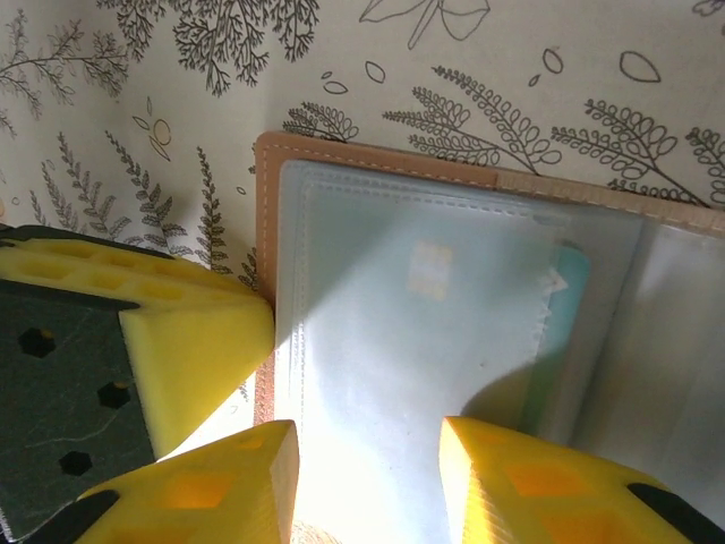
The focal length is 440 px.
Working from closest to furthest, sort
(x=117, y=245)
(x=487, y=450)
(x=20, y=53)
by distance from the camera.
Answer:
1. (x=487, y=450)
2. (x=117, y=245)
3. (x=20, y=53)

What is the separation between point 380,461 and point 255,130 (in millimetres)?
88

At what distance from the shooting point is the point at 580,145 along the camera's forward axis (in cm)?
7.6

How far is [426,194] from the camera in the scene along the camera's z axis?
0.084m

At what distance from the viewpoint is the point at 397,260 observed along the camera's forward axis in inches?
3.55

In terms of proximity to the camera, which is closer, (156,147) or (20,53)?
(156,147)

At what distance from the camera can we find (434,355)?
0.092 meters

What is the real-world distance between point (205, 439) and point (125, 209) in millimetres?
86

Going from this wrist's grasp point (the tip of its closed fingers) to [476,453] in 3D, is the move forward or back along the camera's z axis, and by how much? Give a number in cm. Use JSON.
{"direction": "back", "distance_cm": 2.0}

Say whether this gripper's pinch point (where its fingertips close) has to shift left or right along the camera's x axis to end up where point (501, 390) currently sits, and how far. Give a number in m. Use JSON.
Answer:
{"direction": "right", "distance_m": 0.026}

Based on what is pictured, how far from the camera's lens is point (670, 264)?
0.074m

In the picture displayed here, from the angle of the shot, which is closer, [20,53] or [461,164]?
[461,164]

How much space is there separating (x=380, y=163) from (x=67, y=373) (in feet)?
0.249

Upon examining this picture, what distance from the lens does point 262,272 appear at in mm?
121

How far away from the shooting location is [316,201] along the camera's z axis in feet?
0.316

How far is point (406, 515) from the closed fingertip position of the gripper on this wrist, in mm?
31

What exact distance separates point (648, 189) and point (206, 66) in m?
0.105

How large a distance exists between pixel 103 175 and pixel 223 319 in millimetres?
85

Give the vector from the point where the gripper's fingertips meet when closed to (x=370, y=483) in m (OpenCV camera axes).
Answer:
(0.000, 0.018, 0.019)

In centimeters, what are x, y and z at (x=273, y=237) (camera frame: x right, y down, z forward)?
(-2.4, -0.9, 11.6)

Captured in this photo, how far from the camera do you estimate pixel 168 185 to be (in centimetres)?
13.4

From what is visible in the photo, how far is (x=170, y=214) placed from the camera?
137 millimetres

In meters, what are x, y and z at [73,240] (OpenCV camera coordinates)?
(-0.079, -0.008, 0.118)

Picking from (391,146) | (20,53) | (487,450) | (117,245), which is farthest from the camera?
(20,53)

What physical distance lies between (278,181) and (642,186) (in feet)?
0.258

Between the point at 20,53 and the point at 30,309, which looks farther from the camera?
the point at 20,53

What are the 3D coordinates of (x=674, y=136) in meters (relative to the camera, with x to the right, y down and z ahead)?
(0.049, -0.021, 0.070)
